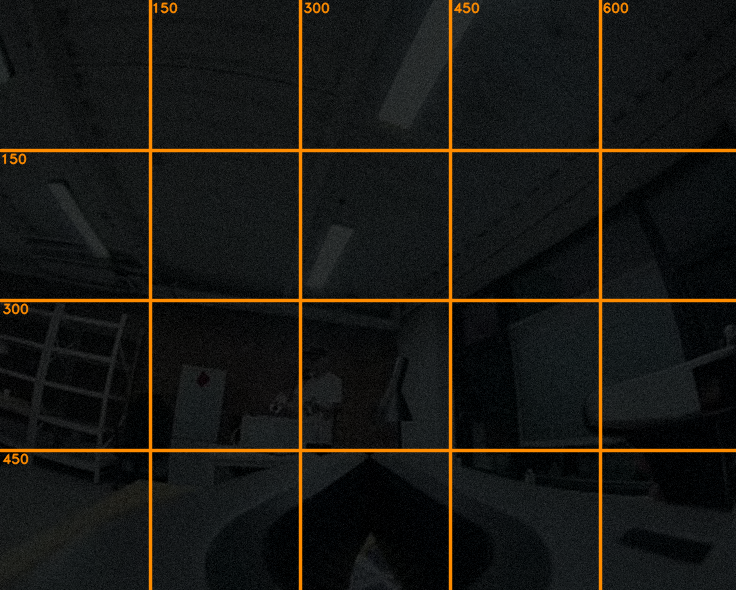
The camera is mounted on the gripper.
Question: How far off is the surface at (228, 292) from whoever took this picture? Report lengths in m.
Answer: About 4.14 metres

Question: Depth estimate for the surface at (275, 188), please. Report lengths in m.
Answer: About 2.40 metres

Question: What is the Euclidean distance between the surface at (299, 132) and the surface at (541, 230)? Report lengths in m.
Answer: About 2.23 metres

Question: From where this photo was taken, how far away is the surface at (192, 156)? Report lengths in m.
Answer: About 2.00 metres

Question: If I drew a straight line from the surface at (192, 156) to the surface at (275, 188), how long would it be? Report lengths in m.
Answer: About 0.75 metres

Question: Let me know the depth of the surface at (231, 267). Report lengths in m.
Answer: About 3.63 metres

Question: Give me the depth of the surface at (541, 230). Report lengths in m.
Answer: About 2.39 metres

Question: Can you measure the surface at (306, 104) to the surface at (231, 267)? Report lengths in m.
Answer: About 2.58 metres

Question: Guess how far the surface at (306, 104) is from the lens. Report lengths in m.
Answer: About 1.68 metres

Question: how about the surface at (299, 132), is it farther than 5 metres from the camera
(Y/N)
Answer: N

